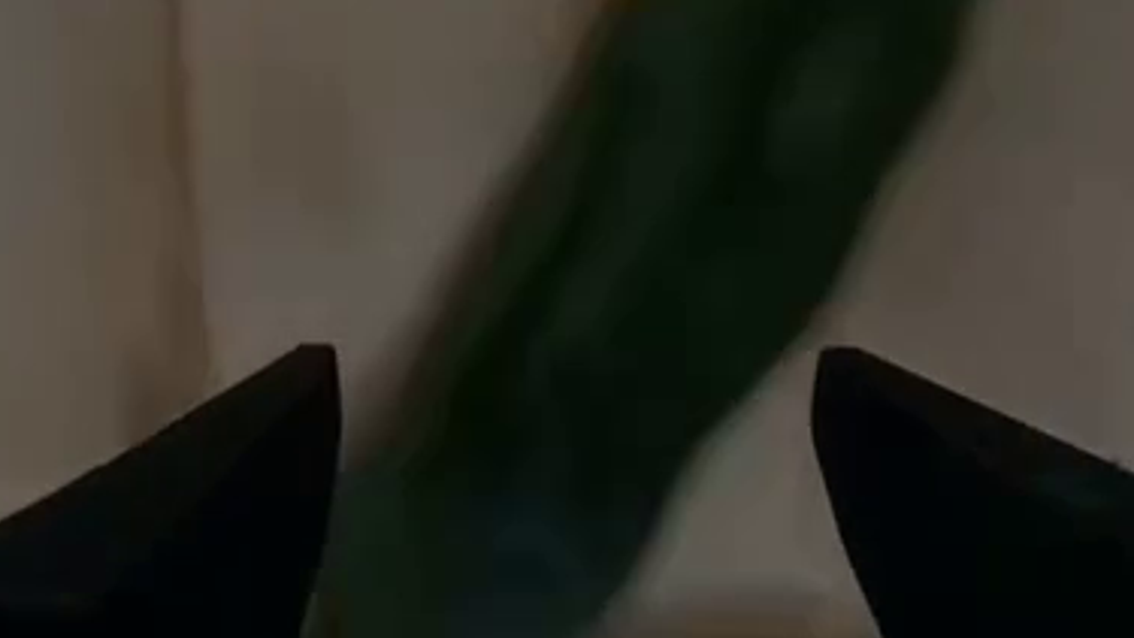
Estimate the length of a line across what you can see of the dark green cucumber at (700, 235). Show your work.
True size ≈ 4.7 cm
Opposite edges: (533, 142), (824, 304)
Apparent size = √((824 - 533)² + (304 - 142)²) = 333 px
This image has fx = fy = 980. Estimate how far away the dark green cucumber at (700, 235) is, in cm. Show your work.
Depth = focal length · true size / apparent size = 980 · 4.7 / 333 = 13.8 cm
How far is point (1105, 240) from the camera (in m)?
0.140
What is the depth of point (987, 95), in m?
0.130
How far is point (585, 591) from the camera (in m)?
0.155
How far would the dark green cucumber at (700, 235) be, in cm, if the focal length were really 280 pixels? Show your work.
Depth = focal length · true size / apparent size = 280 · 4.7 / 333 = 4.0 cm
